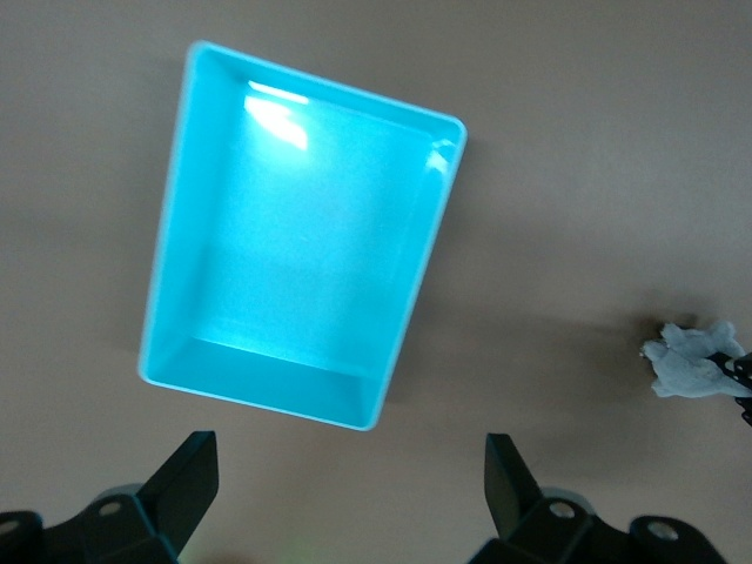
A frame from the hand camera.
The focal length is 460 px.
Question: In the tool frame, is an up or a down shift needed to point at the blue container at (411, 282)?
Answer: up

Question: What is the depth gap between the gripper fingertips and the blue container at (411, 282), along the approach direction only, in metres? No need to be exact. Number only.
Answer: 0.29

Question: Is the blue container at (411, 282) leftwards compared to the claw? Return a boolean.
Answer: false

